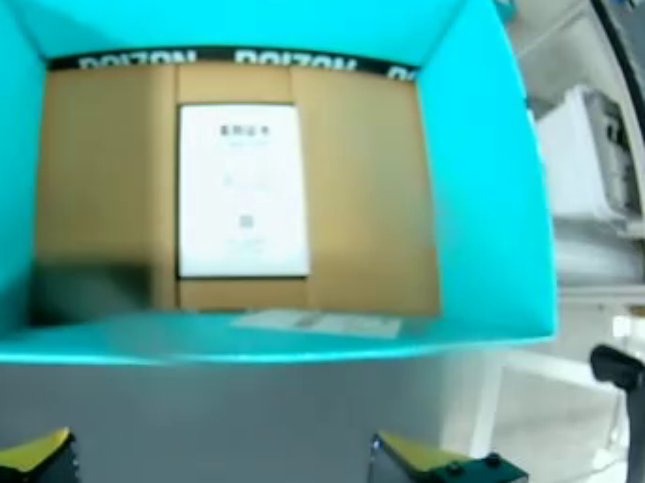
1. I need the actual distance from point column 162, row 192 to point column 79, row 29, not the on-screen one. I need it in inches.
6.9
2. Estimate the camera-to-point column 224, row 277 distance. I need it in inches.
13.3
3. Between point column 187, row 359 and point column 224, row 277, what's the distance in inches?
6.4
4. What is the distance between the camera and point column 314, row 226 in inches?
14.3
